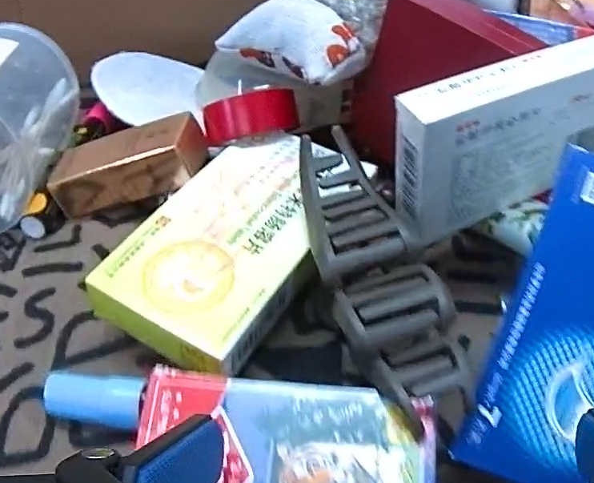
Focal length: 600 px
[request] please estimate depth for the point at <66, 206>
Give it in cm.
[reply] 30.2 cm
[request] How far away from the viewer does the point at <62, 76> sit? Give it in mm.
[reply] 319 mm
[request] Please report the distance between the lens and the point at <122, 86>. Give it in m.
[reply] 0.356 m
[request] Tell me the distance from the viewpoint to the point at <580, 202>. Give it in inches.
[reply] 7.0 in
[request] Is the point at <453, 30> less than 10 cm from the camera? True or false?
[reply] False
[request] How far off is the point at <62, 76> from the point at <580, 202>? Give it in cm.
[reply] 28.1 cm
